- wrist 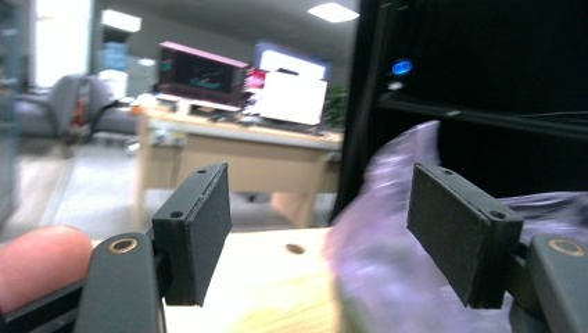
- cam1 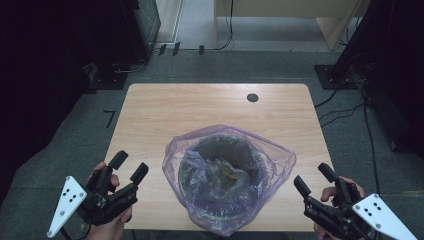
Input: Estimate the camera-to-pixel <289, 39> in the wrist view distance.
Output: 4.14 meters
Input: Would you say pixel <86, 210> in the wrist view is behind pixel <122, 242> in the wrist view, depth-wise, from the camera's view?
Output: yes
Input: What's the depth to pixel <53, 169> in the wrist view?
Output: 2.30 meters
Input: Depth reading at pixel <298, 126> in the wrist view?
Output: 2.23 meters
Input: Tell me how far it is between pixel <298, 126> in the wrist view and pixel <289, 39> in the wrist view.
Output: 2.40 meters
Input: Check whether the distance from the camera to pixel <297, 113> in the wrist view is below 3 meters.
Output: yes
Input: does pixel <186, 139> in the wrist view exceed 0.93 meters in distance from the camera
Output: yes
